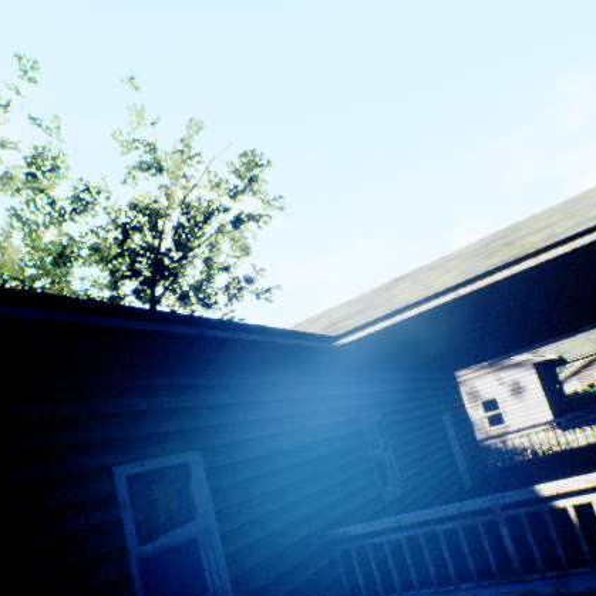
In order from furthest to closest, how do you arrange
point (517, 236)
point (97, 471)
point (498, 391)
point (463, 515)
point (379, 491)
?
point (498, 391)
point (463, 515)
point (379, 491)
point (517, 236)
point (97, 471)

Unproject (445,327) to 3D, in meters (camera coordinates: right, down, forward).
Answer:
(2.43, 0.50, 7.23)

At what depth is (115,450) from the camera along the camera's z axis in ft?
13.9

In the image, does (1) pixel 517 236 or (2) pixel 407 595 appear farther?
(1) pixel 517 236

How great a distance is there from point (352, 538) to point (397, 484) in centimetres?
236

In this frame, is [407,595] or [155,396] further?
[407,595]

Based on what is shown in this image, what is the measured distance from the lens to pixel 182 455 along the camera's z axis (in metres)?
4.75

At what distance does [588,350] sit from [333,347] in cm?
2897

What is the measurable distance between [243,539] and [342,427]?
3.05m

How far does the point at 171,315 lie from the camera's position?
11.9 feet

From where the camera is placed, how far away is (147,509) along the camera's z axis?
7.97m

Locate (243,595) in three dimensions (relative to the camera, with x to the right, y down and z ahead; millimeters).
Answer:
(-577, 3148, 4564)

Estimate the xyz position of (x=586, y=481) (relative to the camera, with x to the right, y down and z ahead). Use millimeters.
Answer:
(3137, 1993, 4428)

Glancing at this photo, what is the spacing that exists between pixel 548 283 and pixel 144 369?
5.40 meters

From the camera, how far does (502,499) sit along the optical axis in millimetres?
4863

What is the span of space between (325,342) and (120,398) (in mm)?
2368

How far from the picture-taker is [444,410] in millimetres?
12616

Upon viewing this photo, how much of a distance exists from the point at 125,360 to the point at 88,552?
5.46 ft

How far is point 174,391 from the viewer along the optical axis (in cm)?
506

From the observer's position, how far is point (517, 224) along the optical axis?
32.2 feet

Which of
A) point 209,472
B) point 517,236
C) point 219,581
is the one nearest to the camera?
point 219,581

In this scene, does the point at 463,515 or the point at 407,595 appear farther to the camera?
the point at 463,515

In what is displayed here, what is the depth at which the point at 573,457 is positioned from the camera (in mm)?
11596
